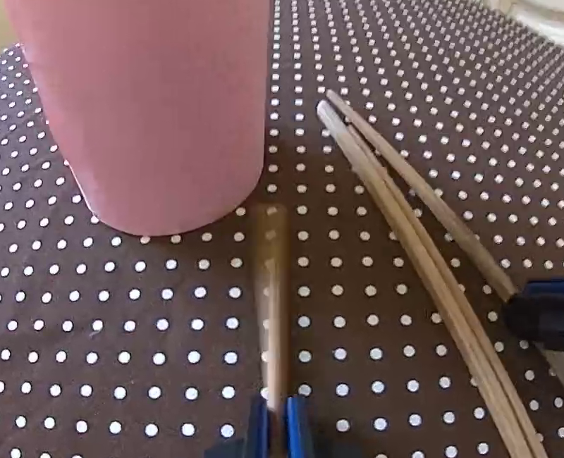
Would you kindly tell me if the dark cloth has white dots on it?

Yes, the dark cloth is covered in white dots.

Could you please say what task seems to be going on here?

The gripper seems to be handling thin wooden sticks, possibly to put them into the pink container.

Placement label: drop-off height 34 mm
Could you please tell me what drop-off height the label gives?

The label gives a drop-off height of 34 mm.

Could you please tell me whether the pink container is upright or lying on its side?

The pink container is upright.

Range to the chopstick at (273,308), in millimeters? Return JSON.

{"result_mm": 140}

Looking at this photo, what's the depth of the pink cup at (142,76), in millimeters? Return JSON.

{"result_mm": 105}

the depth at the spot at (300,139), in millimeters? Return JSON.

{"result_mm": 193}

